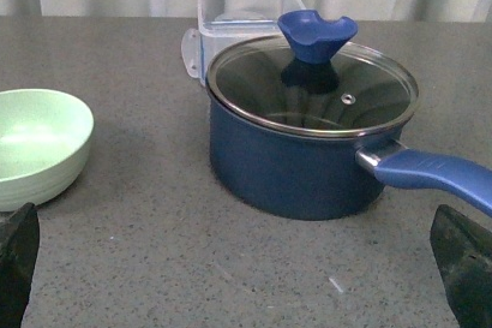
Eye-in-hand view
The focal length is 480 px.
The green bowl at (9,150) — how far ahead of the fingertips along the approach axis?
28.0 cm.
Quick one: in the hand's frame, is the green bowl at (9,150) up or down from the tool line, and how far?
Down by 18.0 cm.
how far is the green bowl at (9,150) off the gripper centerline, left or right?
Left by 17.0 cm.
